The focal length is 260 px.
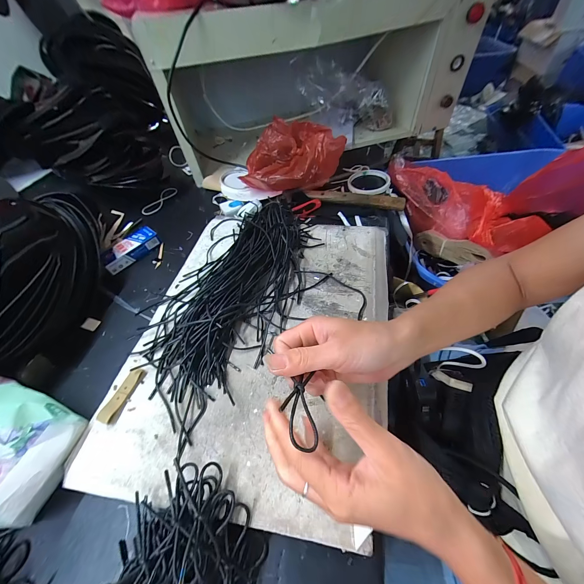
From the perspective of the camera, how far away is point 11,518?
22.8cm

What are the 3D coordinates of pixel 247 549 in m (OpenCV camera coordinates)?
(-0.039, 0.223, 0.222)

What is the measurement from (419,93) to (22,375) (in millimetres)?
866

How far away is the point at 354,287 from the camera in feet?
1.176

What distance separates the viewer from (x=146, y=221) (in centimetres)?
54.6

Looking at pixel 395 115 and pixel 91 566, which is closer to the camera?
pixel 91 566

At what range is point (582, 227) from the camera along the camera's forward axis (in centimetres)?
24.7

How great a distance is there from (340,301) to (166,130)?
680 millimetres

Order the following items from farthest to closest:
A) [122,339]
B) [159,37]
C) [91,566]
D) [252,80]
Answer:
[252,80]
[159,37]
[122,339]
[91,566]

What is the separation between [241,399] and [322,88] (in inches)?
26.59

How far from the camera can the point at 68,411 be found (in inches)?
10.73

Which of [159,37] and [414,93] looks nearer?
[159,37]

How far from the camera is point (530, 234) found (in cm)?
45.4

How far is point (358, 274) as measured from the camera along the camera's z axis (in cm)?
37.2

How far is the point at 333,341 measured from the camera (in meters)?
0.202

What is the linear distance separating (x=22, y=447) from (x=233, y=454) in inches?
7.33

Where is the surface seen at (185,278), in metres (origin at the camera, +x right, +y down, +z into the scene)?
(-0.162, -0.020, 0.391)

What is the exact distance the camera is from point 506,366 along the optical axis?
0.310 m

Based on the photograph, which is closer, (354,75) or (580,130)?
(354,75)

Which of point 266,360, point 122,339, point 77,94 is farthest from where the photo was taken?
point 77,94

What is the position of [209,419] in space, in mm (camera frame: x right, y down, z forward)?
(-87, 135, 271)

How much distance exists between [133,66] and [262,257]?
2.141 feet

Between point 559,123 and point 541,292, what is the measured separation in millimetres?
1886
